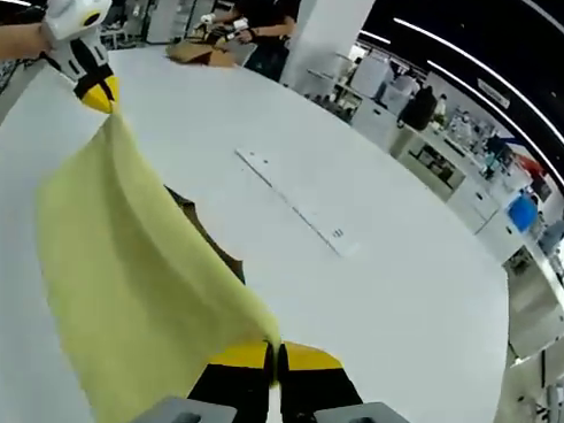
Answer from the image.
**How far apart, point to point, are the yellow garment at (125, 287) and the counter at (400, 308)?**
About 35.2 cm.

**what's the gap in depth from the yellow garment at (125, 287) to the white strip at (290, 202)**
I'd say 22.1 cm.

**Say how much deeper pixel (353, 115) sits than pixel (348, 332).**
Pixel (353, 115) sits 187.0 cm further back.

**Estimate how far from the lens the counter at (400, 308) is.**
It's 31.1 cm away.

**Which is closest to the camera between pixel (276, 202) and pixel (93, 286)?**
It's pixel (93, 286).

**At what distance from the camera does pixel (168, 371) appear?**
15.0 cm or so.

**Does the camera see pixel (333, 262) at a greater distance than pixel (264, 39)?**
no

